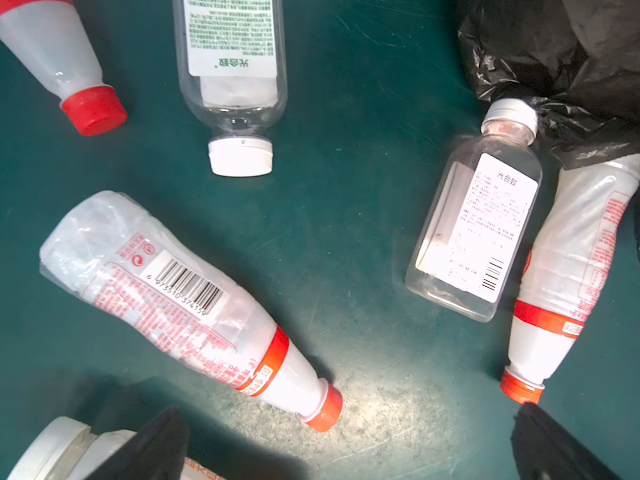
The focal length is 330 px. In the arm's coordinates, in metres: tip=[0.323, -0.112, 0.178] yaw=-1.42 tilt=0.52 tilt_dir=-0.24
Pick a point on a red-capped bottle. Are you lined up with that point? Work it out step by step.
Red-capped bottle: at (187, 303)
Going straight down, the gripper lands at: (297, 294)
Error right in the picture ≈ -0.067 m
Error up in the picture ≈ 0.008 m (as if seen from straight overhead; perspective puts the point's pixel below the landing spot)
Picture right, in the arm's axes = (cos(yaw), sin(yaw)) = (cos(-1.42), sin(-1.42)) = (0.150, -0.989)
Picture up, in the arm's axes = (-sin(yaw), cos(yaw)) = (0.989, 0.150)
Move = error right × picture right + error up × picture up = -0.067 × (0.150, -0.989) + 0.008 × (0.989, 0.150) = (-0.002, 0.067) m
Goal = tip + move = (0.323, -0.112) + (-0.002, 0.067) = (0.321, -0.045) m
Length of the move = √((-0.002)² + 0.067²) = 0.067 m
Lined up (within 0.02 m)? 0.067 ≥ 0.02, so no
